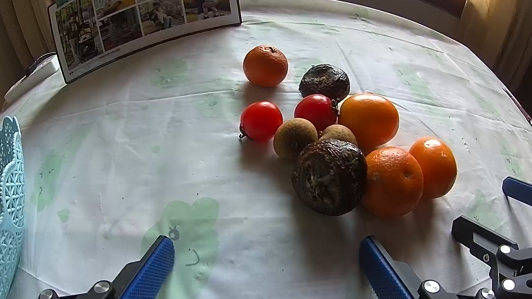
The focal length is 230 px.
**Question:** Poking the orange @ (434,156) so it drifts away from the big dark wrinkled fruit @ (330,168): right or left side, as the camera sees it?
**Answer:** left

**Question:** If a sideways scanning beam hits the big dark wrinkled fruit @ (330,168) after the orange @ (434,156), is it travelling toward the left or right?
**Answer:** left

